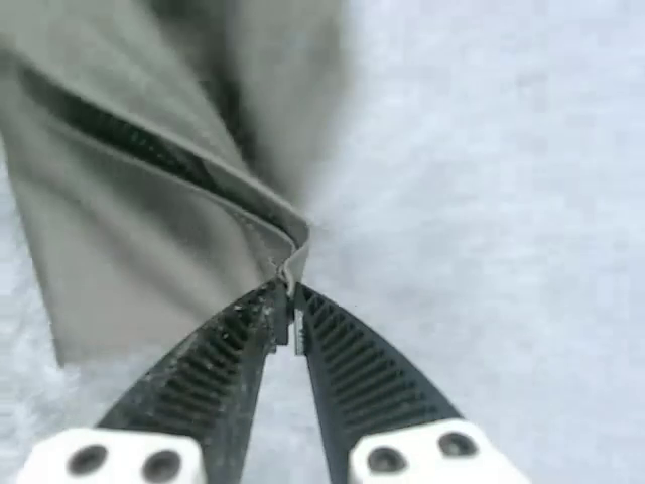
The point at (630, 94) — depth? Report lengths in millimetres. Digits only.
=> 274
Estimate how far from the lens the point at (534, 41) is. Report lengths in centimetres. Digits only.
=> 24
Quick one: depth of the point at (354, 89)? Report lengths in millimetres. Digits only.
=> 206
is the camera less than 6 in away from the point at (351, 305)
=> No.
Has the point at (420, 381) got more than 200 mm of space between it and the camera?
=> No.
